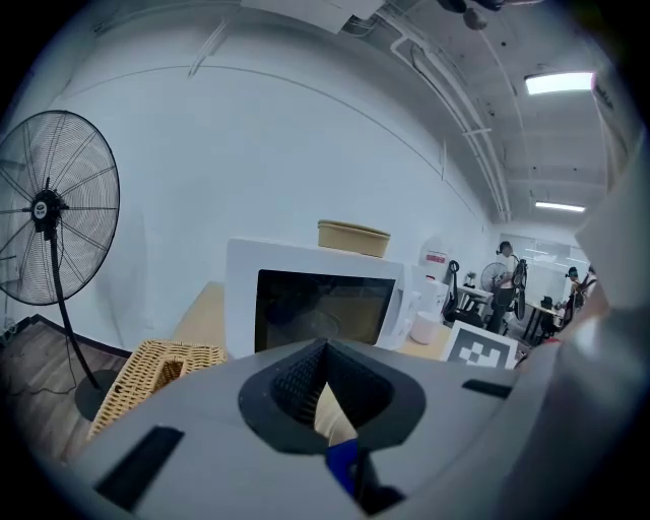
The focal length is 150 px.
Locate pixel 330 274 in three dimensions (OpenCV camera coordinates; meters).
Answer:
(0.008, 0.022, 0.242)

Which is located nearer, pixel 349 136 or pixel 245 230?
pixel 245 230

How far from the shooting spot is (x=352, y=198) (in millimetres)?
1097

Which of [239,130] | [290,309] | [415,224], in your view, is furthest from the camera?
[415,224]

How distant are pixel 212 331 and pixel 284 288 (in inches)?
11.55

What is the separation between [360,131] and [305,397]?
1.54 metres

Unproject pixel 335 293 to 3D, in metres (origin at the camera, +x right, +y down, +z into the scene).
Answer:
(0.017, 0.054, 0.255)

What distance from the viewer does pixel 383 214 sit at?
1.24 m

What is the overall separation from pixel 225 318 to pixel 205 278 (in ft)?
2.67

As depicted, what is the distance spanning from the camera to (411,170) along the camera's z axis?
1335 millimetres

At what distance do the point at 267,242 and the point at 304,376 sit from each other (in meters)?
0.16

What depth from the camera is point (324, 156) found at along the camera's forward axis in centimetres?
95.8

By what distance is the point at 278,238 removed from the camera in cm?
92.1

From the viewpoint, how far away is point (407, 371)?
5.9 centimetres

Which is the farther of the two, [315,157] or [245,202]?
[315,157]

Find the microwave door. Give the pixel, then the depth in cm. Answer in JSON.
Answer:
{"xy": [320, 310], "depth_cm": 25.0}

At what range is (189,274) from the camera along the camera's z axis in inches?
28.55

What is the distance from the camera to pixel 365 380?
0.218 ft
